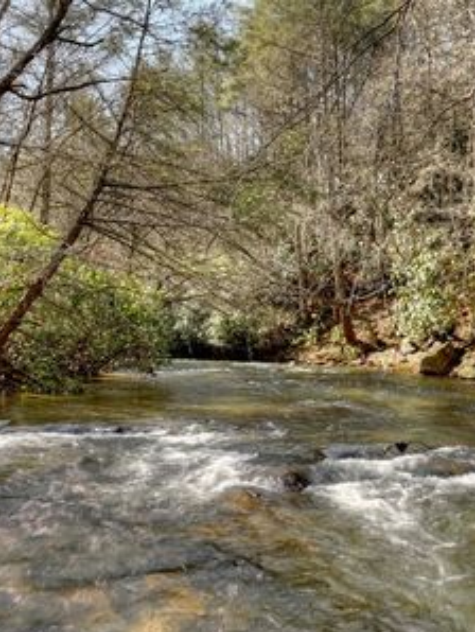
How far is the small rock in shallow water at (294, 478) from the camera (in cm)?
519.9
